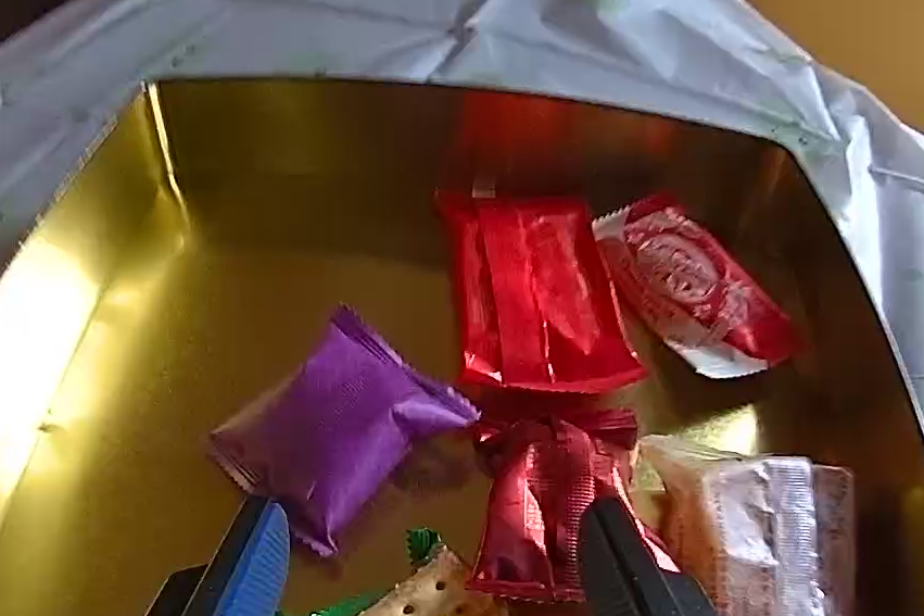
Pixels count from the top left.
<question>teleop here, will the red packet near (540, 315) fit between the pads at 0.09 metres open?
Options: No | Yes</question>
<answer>Yes</answer>
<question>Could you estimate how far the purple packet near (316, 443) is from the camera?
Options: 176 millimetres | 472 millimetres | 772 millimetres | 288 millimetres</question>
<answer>176 millimetres</answer>
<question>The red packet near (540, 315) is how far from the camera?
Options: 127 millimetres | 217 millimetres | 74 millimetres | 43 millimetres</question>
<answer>217 millimetres</answer>
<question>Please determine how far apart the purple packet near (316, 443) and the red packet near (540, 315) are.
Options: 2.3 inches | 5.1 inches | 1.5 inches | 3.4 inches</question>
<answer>3.4 inches</answer>
